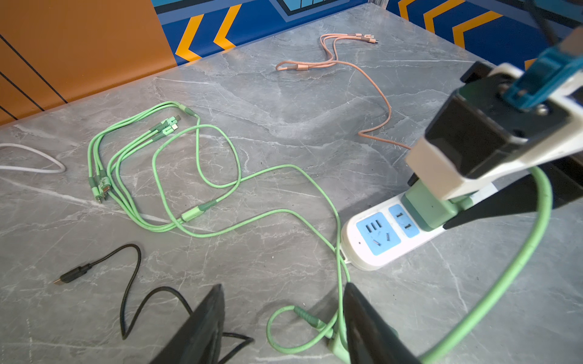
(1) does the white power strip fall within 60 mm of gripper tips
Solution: No.
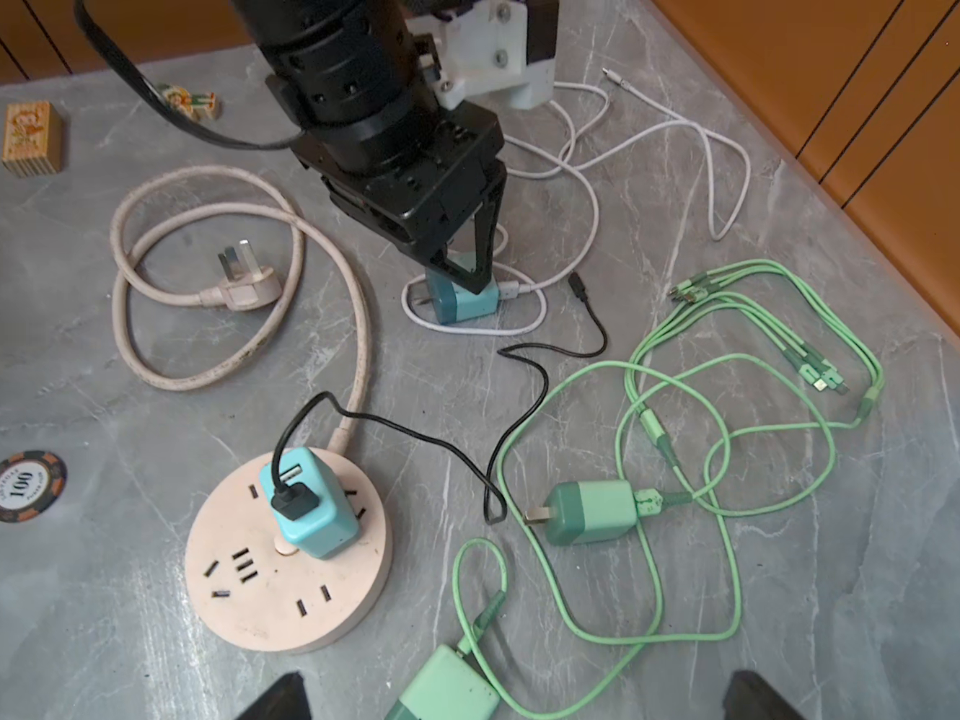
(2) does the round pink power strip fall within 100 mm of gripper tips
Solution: No.
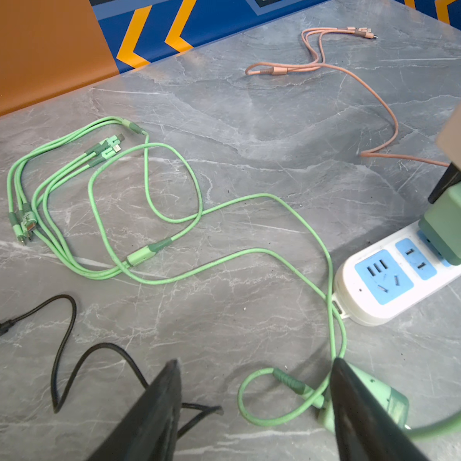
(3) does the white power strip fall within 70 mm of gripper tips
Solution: No.
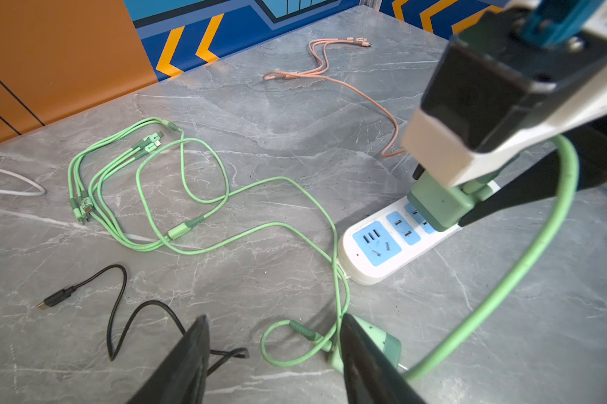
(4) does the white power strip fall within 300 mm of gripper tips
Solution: Yes.
